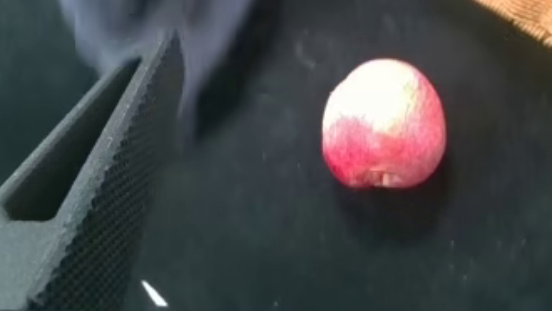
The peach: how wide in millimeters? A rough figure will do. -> Roughly 66 millimetres
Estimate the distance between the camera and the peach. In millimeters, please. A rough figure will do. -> Roughly 275 millimetres
